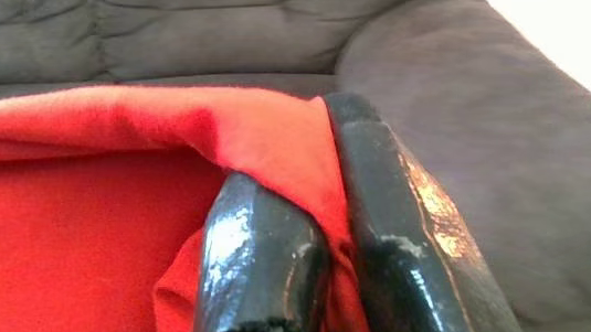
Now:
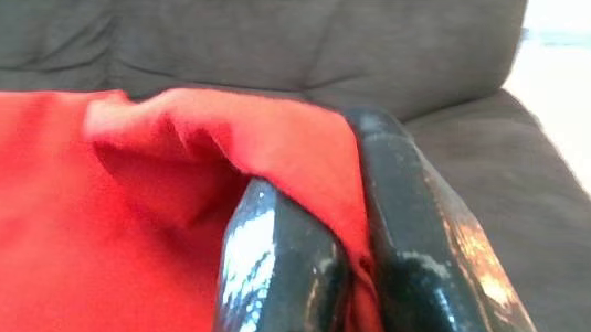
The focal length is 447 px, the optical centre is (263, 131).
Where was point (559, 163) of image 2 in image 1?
[507, 24]
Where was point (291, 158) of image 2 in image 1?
moved
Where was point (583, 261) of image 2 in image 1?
[530, 80]
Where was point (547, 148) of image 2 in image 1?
[497, 15]
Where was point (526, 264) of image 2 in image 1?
[487, 89]
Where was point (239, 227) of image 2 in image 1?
on the gripper
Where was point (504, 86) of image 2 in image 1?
out of view
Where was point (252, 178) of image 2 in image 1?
on the gripper
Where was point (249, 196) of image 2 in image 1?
on the gripper
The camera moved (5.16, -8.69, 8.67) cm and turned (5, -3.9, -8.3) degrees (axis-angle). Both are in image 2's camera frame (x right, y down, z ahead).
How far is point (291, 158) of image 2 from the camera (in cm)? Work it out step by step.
In image 1: it moved, so can't triangulate
Depth ≈ 6.3 cm
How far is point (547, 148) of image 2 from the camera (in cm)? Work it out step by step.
In image 1: (497, 15)
Lens distortion: small
Without the rotation = (497, 15) rotated by (-5, 3.9, 8.3) degrees = (545, 90)
Parallax in y = 90 − 148 = -58 px
Pixels from centre = 90 − 131 = -41 px
Depth = (focal length × move down − pixels from centre × move ahead) ÷ parallax = (447 × (-8.69) − (-41) × 8.67) ÷ (-58) = (-3884.43 − (-355.47)) ÷ (-58) = -3528.96 ÷ (-58) = 60.8 cm
